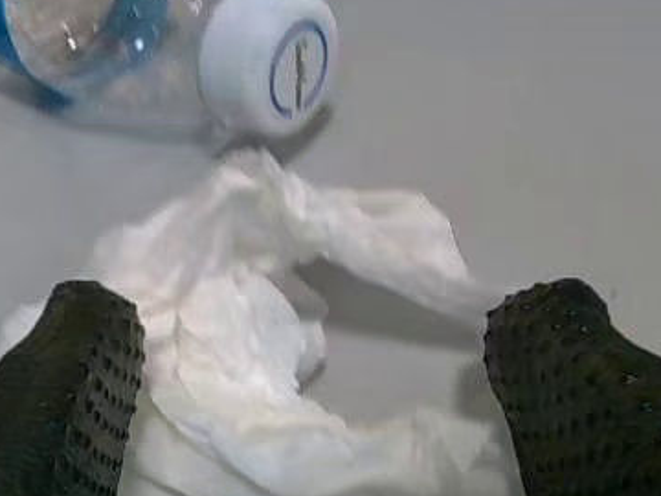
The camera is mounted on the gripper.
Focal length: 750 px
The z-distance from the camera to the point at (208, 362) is ten centimetres.
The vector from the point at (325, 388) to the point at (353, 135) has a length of six centimetres.
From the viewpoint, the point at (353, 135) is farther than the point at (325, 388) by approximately four centimetres.
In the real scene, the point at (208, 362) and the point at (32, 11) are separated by ten centimetres, point to point.
